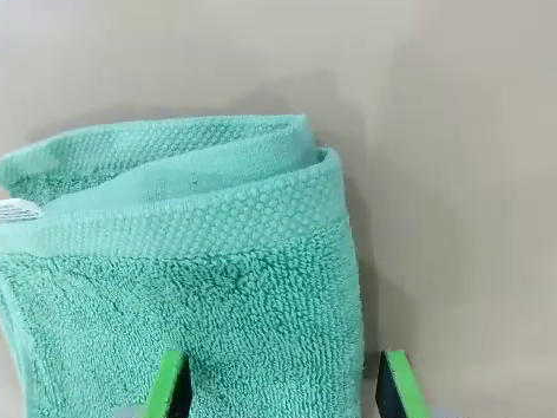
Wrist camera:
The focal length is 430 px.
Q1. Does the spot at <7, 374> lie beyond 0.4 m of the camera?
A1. No.

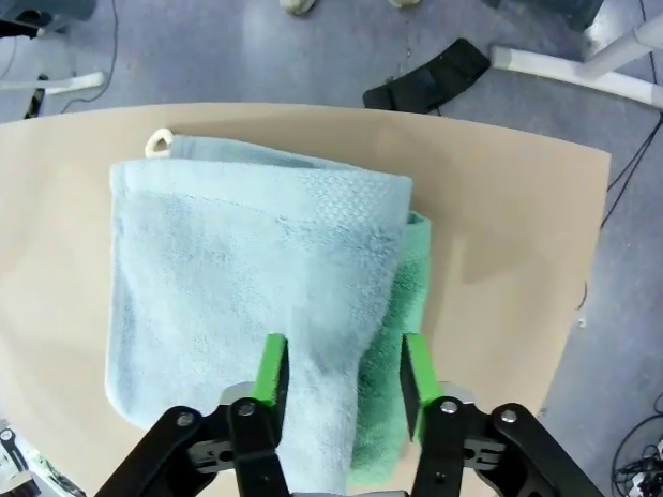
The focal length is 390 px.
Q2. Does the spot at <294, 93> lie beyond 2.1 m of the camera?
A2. No.

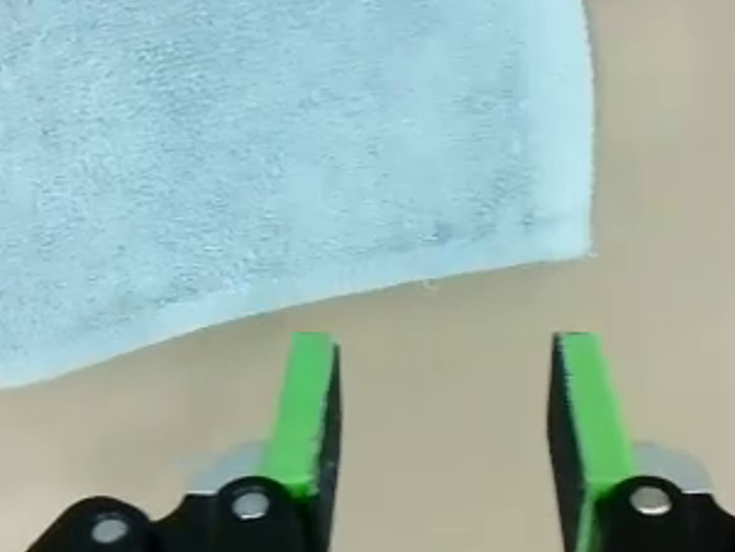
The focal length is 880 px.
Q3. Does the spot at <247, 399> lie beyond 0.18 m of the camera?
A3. Yes.

